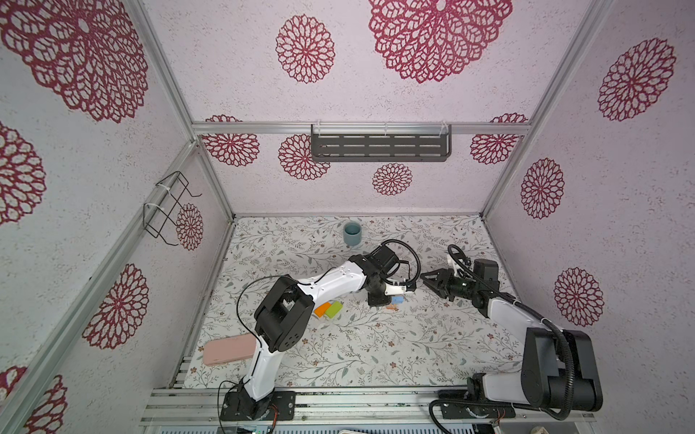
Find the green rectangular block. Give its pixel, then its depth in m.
(335, 307), 0.953 m
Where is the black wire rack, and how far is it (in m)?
(158, 215), 0.763 m
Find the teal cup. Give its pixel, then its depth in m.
(352, 234), 1.092 m
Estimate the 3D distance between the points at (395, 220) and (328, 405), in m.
0.778
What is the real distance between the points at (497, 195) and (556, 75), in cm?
46.9
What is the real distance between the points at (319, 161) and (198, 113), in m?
0.444
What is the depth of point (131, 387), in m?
0.712
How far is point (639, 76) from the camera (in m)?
0.624
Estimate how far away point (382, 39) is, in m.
0.764
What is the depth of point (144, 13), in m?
0.709
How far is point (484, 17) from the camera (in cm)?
72.7
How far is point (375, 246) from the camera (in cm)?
112.9
